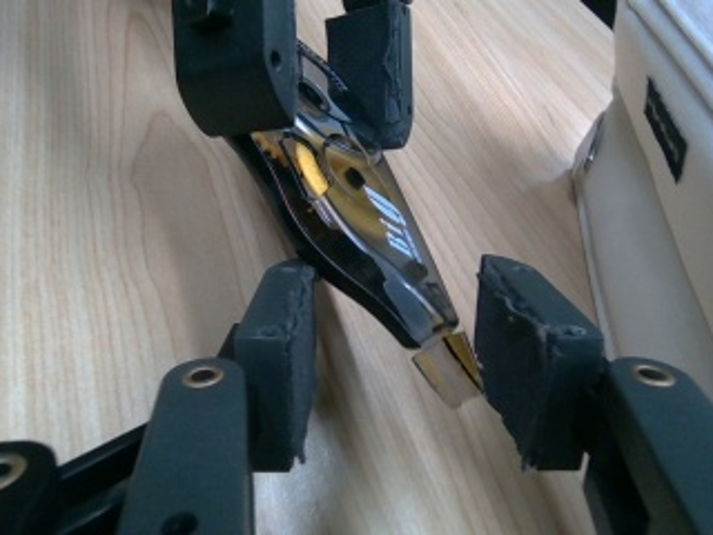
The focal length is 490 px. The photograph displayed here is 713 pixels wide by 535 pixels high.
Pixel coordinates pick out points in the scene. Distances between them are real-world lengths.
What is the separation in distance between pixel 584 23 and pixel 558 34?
9.1cm

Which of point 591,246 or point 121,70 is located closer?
point 121,70

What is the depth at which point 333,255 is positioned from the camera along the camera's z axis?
96mm

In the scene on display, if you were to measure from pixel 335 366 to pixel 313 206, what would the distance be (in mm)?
47

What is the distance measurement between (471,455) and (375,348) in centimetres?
3.7

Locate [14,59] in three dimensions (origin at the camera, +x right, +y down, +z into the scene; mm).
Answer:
(-104, -63, 146)

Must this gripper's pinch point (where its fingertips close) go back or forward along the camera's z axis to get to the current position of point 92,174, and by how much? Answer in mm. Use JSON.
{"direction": "forward", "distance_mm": 19}

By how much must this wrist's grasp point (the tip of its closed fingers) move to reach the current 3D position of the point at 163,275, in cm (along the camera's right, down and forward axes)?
(-5.7, -0.4, 0.9)

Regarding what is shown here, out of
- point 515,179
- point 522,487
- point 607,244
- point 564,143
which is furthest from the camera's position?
point 564,143

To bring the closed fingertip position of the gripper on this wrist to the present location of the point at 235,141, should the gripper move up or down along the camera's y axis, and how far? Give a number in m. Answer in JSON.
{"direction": "up", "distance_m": 0.033}

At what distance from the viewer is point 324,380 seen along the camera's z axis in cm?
12.1

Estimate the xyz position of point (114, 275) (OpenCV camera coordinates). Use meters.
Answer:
(-0.058, 0.002, 0.116)

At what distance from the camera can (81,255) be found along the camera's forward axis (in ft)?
0.38

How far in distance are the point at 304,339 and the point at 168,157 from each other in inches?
3.77

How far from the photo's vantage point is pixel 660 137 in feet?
0.45

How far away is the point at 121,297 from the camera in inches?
4.46

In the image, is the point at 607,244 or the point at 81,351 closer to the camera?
the point at 81,351

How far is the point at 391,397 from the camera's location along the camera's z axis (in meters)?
0.12

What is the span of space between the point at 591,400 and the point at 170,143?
0.14m

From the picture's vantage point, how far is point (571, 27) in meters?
0.44

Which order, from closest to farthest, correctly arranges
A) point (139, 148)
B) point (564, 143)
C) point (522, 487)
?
point (522, 487), point (139, 148), point (564, 143)

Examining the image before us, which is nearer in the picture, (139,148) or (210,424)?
(210,424)

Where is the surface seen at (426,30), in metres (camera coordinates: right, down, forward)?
(0.042, -0.144, 0.292)

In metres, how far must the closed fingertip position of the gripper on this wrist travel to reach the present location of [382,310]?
0.01

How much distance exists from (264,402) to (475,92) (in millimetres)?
239

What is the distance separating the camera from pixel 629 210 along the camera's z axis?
0.564 ft

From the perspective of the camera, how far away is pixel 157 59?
0.17 meters
